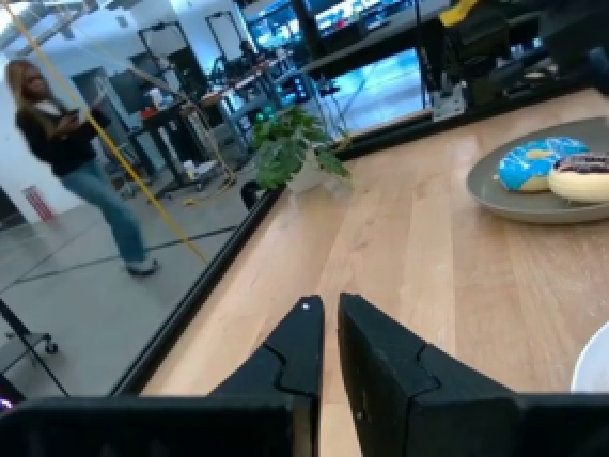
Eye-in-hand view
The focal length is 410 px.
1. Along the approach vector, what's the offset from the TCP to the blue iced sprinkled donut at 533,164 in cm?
Approx. 30.6 centimetres.
